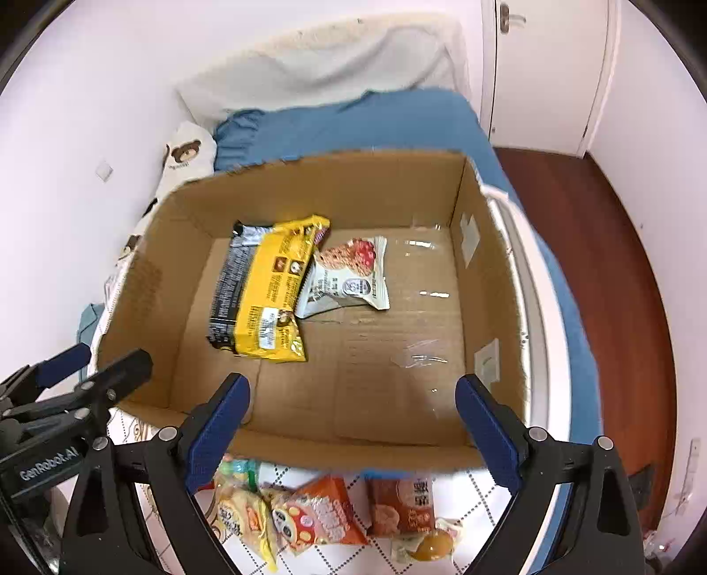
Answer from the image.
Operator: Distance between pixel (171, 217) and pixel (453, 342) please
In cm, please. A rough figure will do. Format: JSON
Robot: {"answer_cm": 34}
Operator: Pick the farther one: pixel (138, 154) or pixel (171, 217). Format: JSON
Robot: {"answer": "pixel (138, 154)"}
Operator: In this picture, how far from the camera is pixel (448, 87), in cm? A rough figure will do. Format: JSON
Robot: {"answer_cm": 101}
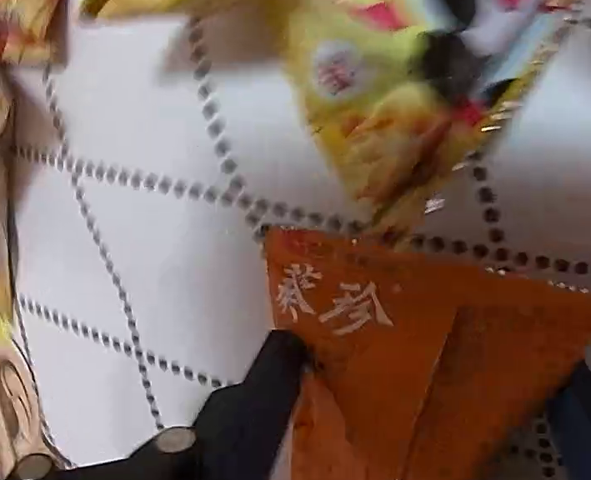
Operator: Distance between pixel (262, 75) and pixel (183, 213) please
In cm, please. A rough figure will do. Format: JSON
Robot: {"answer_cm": 4}
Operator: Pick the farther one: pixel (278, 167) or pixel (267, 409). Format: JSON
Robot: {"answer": "pixel (278, 167)"}
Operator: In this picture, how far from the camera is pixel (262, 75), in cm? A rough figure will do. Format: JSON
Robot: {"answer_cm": 12}
